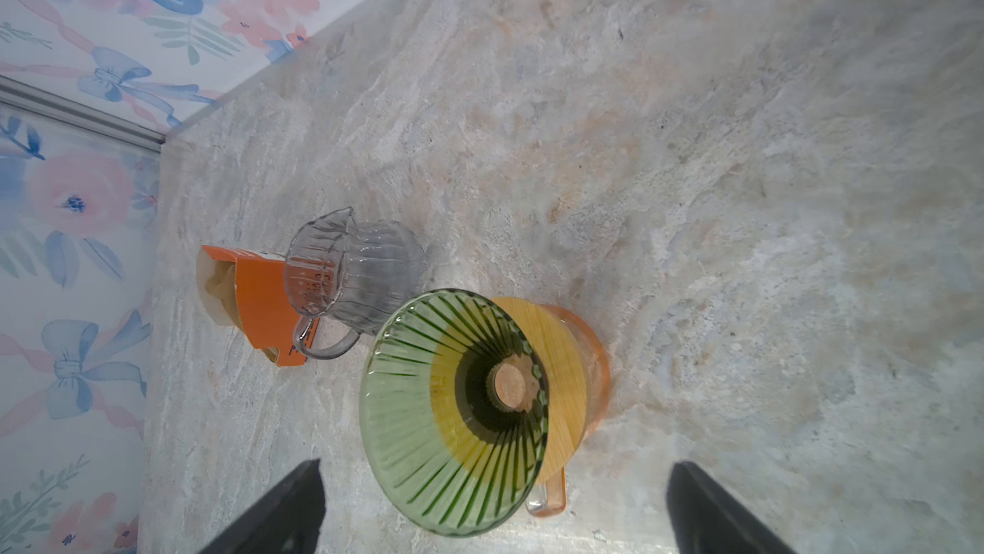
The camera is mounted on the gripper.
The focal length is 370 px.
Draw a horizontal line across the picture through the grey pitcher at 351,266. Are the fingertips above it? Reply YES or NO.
NO
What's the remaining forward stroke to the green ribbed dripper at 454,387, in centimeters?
10.9 centimeters
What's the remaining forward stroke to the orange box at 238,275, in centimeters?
23.5 centimeters
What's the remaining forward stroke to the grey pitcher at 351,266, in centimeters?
20.6 centimeters
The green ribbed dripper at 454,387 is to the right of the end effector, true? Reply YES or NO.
NO
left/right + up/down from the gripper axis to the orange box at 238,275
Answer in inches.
left: 9.0 inches, down: 2.5 inches
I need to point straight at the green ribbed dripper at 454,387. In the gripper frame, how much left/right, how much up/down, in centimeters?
left: 2.4 centimeters, down: 7.1 centimeters
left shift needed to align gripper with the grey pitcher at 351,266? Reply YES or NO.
YES
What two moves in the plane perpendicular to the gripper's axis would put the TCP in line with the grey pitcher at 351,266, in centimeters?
left: 11.4 centimeters, down: 4.2 centimeters
